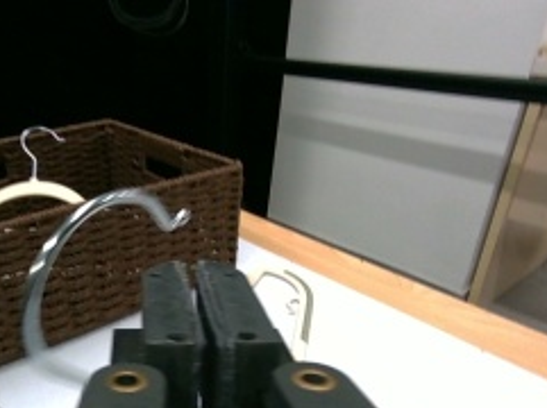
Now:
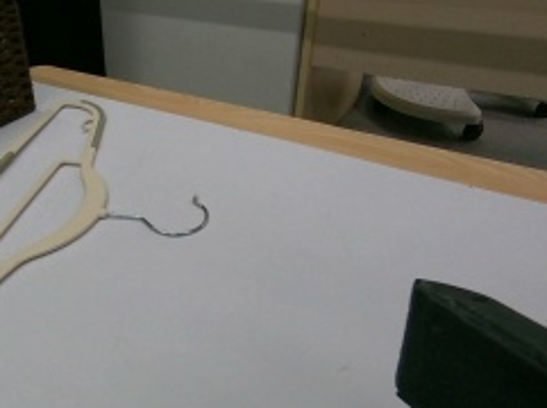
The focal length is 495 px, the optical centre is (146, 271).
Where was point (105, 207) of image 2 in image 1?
out of view
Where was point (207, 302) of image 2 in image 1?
out of view
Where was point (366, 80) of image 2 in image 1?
out of view
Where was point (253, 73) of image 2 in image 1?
[434, 217]
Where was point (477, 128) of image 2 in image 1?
out of view
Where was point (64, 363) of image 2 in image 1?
out of view
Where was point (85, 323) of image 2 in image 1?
out of view
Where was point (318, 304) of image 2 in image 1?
out of view
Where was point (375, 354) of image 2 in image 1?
out of view
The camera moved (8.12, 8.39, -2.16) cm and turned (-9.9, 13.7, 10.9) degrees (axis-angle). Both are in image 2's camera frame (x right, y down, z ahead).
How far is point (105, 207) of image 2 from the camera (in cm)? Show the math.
Match in image 1: out of view, so can't triangulate
Estimated depth ≈ 39.0 cm
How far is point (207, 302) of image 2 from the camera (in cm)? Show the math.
Match in image 1: out of view, so can't triangulate
Estimated depth ≈ 30.0 cm
